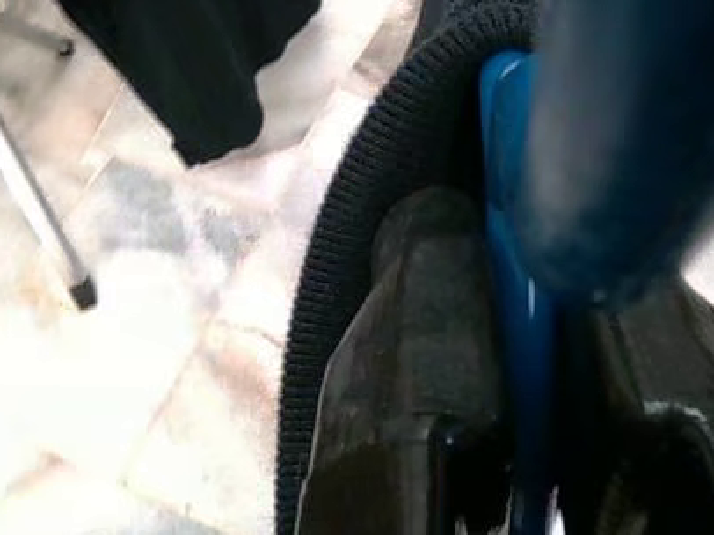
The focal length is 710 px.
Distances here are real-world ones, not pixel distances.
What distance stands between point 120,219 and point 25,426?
0.280m

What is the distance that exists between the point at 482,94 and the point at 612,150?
24 mm

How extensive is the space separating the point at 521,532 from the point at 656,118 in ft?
0.132

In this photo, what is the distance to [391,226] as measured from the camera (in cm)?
8.0

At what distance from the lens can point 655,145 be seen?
0.200 ft

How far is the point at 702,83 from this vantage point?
5.5 centimetres

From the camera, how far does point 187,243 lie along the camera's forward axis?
92.8cm

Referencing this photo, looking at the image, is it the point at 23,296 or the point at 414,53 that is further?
the point at 23,296

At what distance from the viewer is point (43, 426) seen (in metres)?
0.847

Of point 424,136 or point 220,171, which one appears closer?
point 424,136

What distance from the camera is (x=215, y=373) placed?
83.9 centimetres

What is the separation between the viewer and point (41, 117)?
1.081m

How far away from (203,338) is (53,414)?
0.188 metres

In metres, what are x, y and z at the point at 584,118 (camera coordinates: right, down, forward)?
(0.021, -0.014, 0.065)

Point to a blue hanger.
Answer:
(679, 16)

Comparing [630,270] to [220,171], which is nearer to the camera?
[630,270]

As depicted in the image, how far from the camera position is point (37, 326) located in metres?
0.909

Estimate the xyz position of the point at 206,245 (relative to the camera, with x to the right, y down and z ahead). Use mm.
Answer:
(-192, -30, 922)
